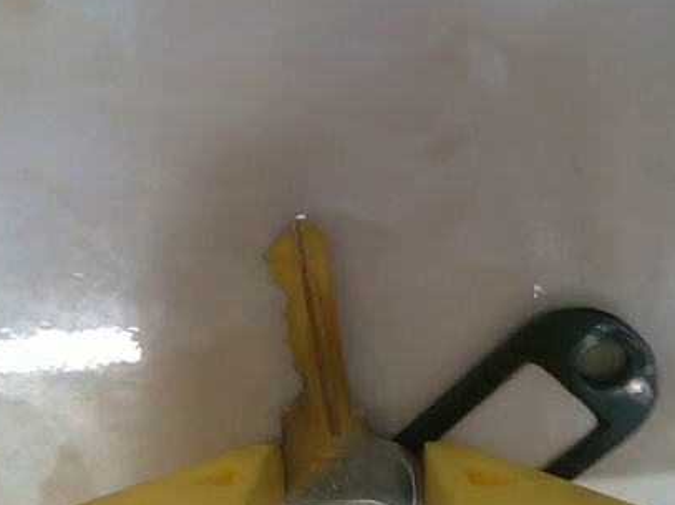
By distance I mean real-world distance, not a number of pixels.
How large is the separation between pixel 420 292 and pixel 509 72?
0.03 m

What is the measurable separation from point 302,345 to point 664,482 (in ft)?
0.20

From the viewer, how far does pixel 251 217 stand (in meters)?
0.08

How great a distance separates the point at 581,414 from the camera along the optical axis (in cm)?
9.4

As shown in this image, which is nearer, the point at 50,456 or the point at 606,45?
the point at 606,45

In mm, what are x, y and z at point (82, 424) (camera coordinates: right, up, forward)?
(-36, -24, 93)

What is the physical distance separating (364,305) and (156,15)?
4.3cm

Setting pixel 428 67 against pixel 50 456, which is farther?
pixel 50 456

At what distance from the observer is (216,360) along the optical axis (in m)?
0.09

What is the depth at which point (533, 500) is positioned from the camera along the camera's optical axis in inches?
2.88

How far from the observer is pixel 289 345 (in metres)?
0.09

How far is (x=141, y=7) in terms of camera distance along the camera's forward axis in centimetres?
7.2

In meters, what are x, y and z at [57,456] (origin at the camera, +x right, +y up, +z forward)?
(-0.040, -0.029, 0.095)

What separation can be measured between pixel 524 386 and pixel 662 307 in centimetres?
2.1

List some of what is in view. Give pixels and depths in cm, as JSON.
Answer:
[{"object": "table", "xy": [317, 20], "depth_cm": 7.2}, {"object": "key", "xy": [317, 322], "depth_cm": 8.7}]

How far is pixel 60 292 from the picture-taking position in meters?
0.09

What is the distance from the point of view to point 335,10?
0.236 ft
